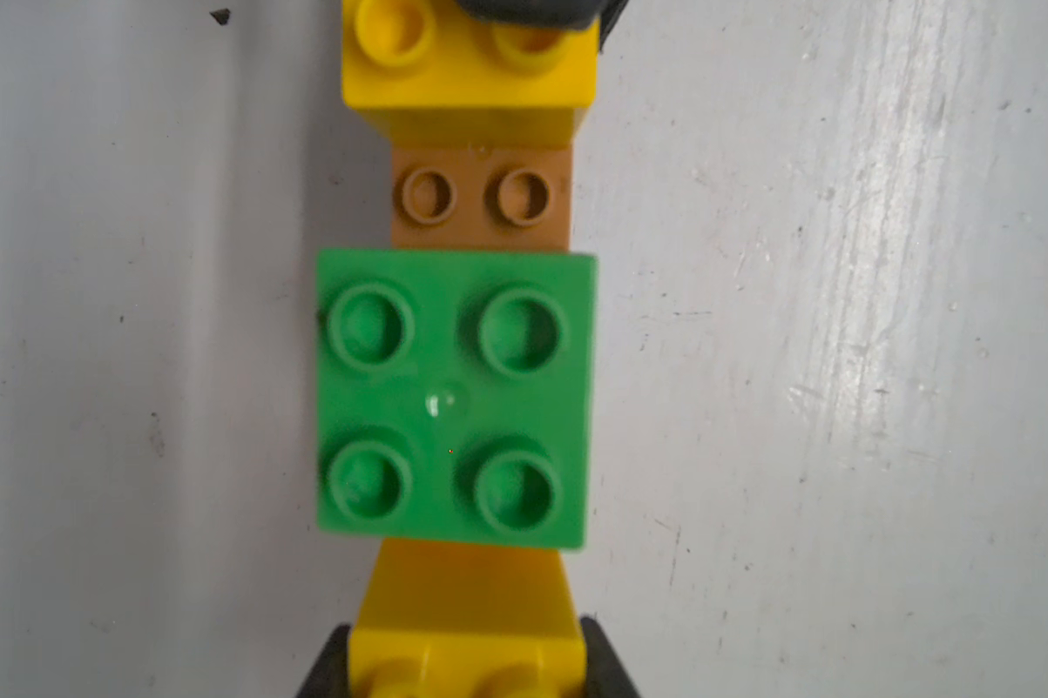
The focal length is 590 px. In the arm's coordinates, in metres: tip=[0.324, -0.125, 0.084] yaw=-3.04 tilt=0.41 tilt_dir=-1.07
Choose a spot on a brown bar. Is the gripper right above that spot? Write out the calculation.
Brown bar: pixel (477, 197)
Where the gripper would land: (457, 645)
Offset right in the image ~ 0.003 m
Offset up in the image ~ 0.067 m
Image right, in the arm's axes = (cos(yaw), sin(yaw)) = (cos(-3.04), sin(-3.04)) = (-0.995, -0.101)
Image up, in the arm's axes = (-sin(yaw), cos(yaw)) = (0.101, -0.995)
Move = offset right * image right + offset up * image up = 0.003 * (-0.995, -0.101) + 0.067 * (0.101, -0.995) = (0.004, -0.067) m
Goal = tip + move = (0.324, -0.125) + (0.004, -0.067) = (0.328, -0.192) m
Length of the move = sqrt(0.004**2 + (-0.067)**2) = 0.067 m
Lined up (within 0.02 m)? 0.067 >= 0.02, so no
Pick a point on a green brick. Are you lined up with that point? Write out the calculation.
Green brick: pixel (451, 400)
Where the gripper would land: (457, 645)
Offset right in the image ~ 0.000 m
Offset up in the image ~ 0.041 m
Image right, in the arm's axes = (cos(yaw), sin(yaw)) = (cos(-3.04), sin(-3.04)) = (-0.995, -0.101)
Image up, in the arm's axes = (-sin(yaw), cos(yaw)) = (0.101, -0.995)
Move = offset right * image right + offset up * image up = 0.000 * (-0.995, -0.101) + 0.041 * (0.101, -0.995) = (0.004, -0.041) m
Goal = tip + move = (0.324, -0.125) + (0.004, -0.041) = (0.328, -0.166) m
Length of the move = sqrt(0.004**2 + (-0.041)**2) = 0.041 m
Lined up (within 0.02 m)? 0.041 >= 0.02, so no
